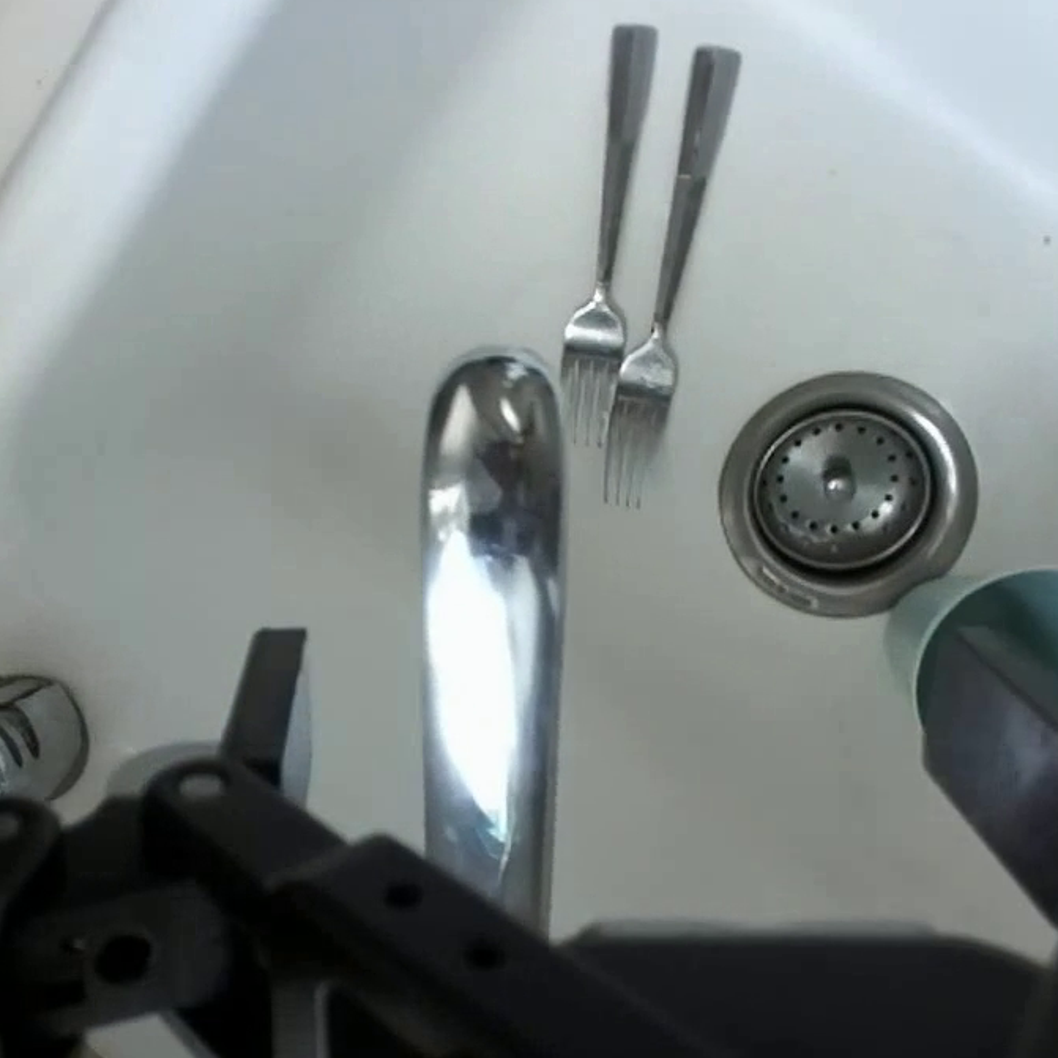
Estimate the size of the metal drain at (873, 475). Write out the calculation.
True span ≈ 11.6 cm
Edge pixels: (738, 562), (954, 424)
Span in pixels = √((954 - 738)² + (562 - 424)²) = 256 px
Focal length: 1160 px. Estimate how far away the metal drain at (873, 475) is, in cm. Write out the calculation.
Distance = focal length × true span / span in pixels = 1160 × 11.6 / 256 = 52.6 cm
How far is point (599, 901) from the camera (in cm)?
57.1
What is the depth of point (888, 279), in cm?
52.6
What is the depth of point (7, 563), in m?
0.42
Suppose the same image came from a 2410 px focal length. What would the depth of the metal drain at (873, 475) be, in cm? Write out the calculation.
Distance = focal length × true span / span in pixels = 2410 × 11.6 / 256 = 109.2 cm
